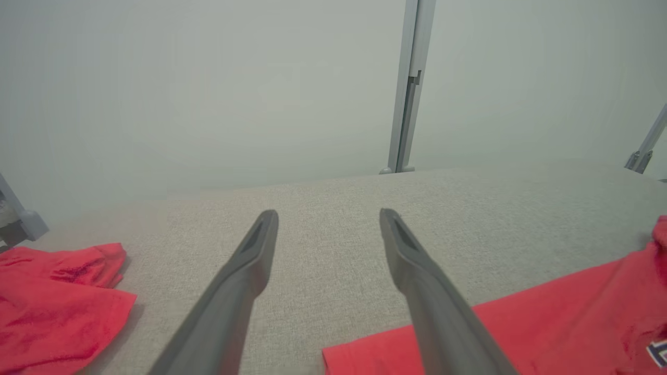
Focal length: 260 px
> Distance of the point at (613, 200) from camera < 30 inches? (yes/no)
yes
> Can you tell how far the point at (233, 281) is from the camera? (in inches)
2.7 inches
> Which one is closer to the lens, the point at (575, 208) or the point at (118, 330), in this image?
the point at (118, 330)
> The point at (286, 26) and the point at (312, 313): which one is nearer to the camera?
the point at (312, 313)
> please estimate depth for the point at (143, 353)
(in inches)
7.2 inches
